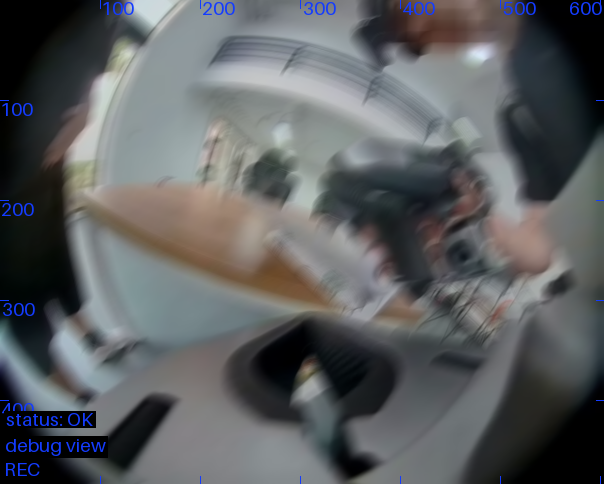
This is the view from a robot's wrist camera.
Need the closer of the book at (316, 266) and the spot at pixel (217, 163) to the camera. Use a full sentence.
When the book at (316, 266) and the spot at pixel (217, 163) are compared by distance to the camera, the closer is the book at (316, 266).
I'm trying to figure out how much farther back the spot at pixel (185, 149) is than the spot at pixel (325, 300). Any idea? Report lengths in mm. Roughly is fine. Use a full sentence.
The difference in camera distance, the spot at pixel (185, 149) minus the spot at pixel (325, 300), is 2013 mm.
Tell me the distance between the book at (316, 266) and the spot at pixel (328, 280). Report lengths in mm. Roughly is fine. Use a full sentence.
Taking depth into account, the book at (316, 266) and the spot at pixel (328, 280) are 34 mm apart.
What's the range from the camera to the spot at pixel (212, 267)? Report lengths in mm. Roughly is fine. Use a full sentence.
Looking through the camera, the spot at pixel (212, 267) is about 175 mm away.
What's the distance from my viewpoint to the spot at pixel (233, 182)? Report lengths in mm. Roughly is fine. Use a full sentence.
The picture puts the spot at pixel (233, 182) at a depth of 807 mm.
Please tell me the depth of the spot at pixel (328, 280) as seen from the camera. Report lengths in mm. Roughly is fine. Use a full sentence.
In camera coordinates, the spot at pixel (328, 280) has a depth of 212 mm.
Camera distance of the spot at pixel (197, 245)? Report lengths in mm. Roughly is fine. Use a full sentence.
The spot at pixel (197, 245) appears at a camera distance of 196 mm.
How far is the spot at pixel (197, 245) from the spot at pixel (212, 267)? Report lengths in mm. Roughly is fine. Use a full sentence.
The segment joining the spot at pixel (197, 245) and the spot at pixel (212, 267) has a length of 58 mm.
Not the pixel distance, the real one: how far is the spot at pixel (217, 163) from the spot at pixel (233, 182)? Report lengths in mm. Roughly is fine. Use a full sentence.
The vector from the spot at pixel (217, 163) to the spot at pixel (233, 182) has a length of 4766 mm.
